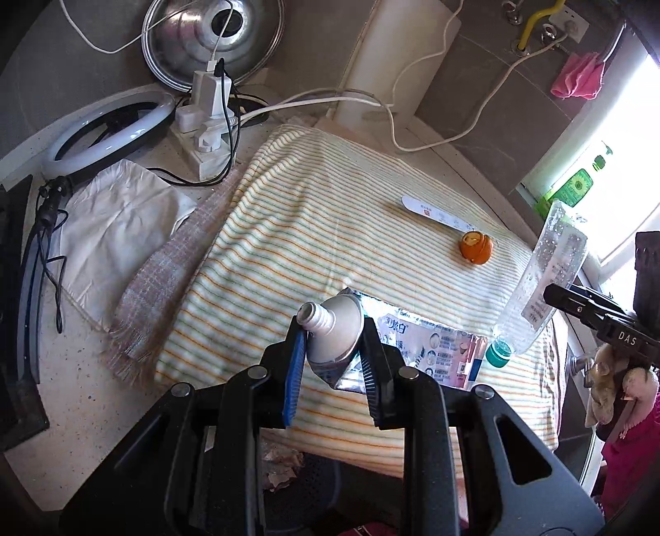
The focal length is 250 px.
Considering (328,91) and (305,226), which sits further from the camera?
(328,91)

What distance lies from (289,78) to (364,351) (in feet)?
1.877

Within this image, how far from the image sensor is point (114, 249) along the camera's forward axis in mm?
195

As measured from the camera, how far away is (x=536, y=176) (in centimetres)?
49.3

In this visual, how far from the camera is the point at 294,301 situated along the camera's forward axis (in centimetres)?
22.9

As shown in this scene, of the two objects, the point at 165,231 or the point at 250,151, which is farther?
the point at 250,151

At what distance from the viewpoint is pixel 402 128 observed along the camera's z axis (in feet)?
1.954

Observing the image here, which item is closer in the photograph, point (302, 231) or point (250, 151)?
point (302, 231)

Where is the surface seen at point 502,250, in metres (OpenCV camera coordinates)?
(0.326, -0.021, 0.403)

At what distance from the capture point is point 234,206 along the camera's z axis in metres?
0.260

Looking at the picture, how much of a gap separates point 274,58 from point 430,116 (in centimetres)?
41.8

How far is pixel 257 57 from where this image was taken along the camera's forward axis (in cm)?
39.5

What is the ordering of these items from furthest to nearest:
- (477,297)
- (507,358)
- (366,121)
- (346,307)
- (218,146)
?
(366,121) → (477,297) → (218,146) → (507,358) → (346,307)

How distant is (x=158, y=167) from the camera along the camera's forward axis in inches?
10.42

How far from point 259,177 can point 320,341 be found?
9.75 inches

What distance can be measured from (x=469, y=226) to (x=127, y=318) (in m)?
0.473

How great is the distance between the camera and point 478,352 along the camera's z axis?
0.158 metres

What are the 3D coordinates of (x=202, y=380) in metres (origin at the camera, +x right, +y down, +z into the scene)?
(-0.097, 0.090, 0.159)

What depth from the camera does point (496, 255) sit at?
39.3 centimetres

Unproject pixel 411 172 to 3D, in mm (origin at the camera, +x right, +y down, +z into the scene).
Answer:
(146, -162, 427)

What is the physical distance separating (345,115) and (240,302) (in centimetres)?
40.6

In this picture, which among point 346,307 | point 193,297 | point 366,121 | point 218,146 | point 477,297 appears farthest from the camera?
point 366,121

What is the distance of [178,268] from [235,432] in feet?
0.651
